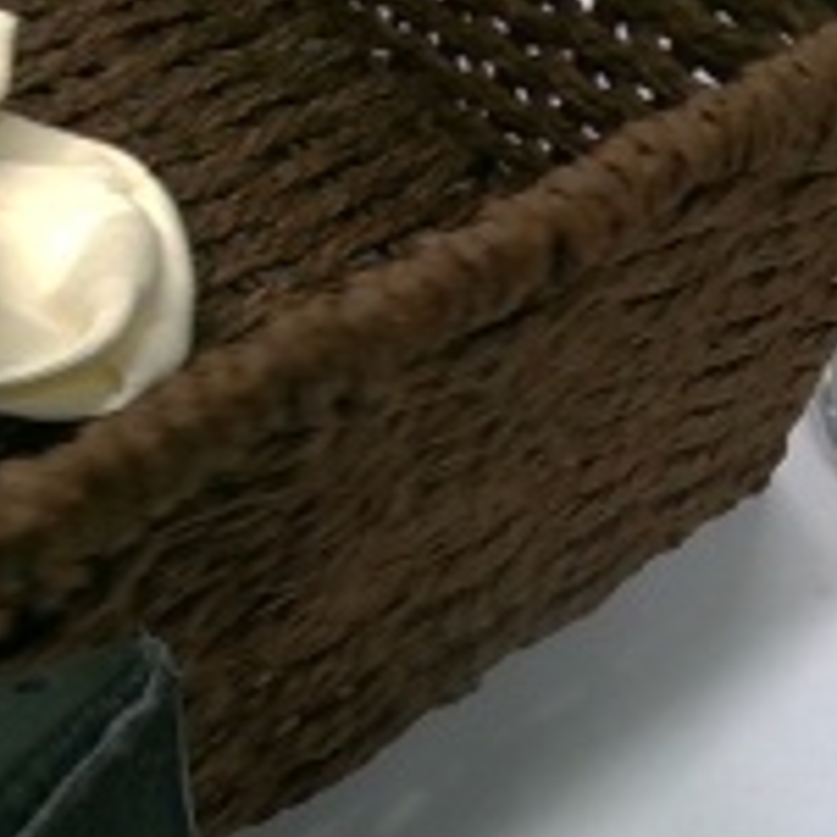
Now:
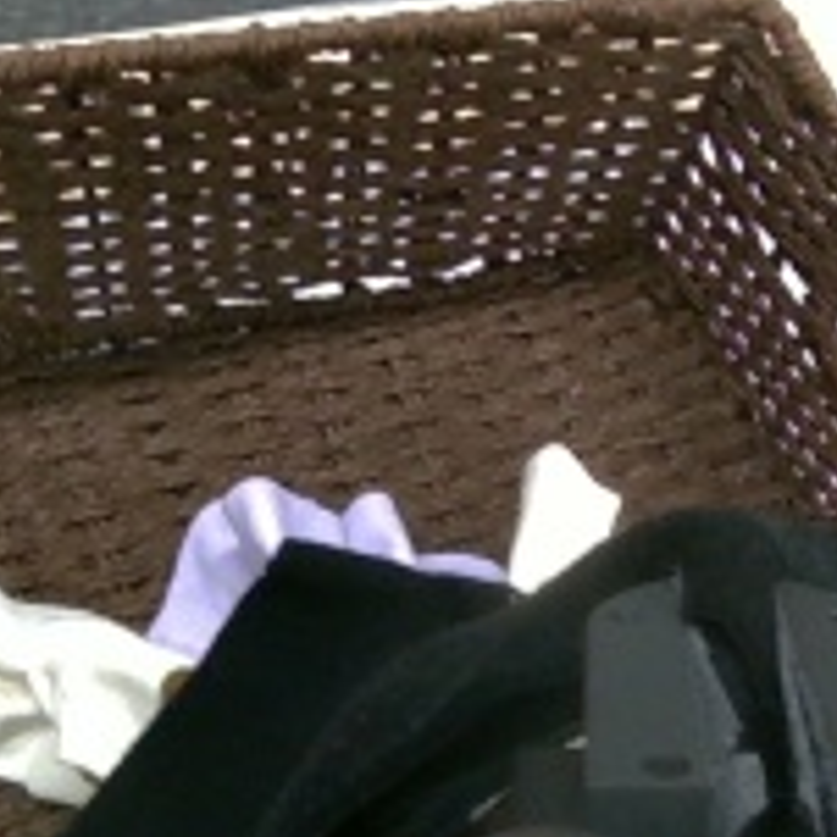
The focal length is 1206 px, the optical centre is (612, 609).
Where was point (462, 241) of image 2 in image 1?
out of view
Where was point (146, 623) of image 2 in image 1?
out of view
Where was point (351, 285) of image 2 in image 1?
out of view
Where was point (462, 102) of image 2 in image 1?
out of view
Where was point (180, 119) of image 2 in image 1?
out of view
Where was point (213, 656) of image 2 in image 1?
out of view
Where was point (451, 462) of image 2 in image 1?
out of view
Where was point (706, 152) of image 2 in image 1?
out of view
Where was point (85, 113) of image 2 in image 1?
out of view
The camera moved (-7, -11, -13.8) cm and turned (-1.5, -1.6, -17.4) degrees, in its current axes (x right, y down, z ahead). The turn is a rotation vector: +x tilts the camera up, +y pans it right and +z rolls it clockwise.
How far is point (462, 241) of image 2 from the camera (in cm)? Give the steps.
Same point in image 1: out of view, so can't triangulate
Depth by eye ≈ 40.0 cm
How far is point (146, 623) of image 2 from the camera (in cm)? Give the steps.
Same point in image 1: out of view, so can't triangulate
Depth by eye ≈ 34.4 cm
